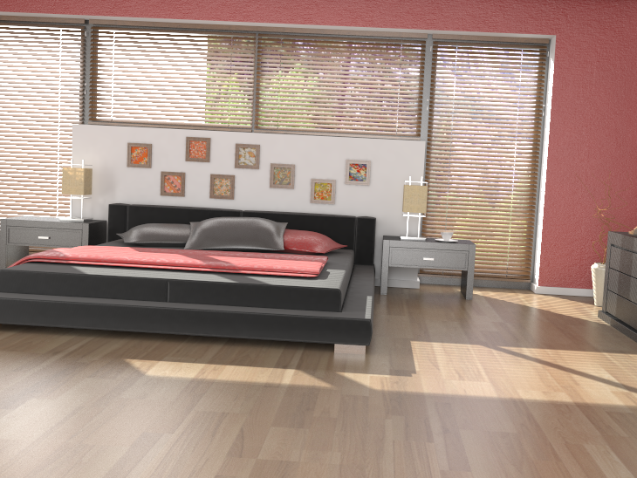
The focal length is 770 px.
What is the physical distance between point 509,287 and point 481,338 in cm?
224

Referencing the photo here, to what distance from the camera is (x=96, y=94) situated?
6677mm

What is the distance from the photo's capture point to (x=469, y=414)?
301 cm

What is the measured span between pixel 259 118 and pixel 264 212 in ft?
2.99

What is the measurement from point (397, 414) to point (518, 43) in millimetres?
4343

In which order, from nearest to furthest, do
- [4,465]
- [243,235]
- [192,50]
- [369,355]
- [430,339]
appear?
[4,465], [369,355], [430,339], [243,235], [192,50]

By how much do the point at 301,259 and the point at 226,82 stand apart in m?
2.29

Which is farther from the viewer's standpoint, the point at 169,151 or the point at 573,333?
the point at 169,151

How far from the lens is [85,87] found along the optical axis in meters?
6.71

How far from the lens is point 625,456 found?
8.60ft

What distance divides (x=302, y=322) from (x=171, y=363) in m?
0.70

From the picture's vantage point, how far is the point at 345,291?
184 inches

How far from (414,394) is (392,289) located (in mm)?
2972

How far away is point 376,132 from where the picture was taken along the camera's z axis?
6524 mm

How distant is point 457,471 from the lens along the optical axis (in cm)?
243

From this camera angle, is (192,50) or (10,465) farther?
(192,50)

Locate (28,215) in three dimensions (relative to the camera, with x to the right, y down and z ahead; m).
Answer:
(-2.53, -0.20, 6.83)

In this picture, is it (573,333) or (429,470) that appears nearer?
(429,470)

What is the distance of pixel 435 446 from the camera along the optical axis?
104 inches

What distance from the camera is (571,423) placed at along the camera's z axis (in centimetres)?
296

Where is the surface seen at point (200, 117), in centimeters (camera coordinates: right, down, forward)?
(-100, -104, 661)

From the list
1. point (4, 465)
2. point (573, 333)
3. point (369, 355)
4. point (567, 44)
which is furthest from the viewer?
point (567, 44)

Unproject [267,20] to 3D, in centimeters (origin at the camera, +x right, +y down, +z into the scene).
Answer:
(-42, -179, 633)
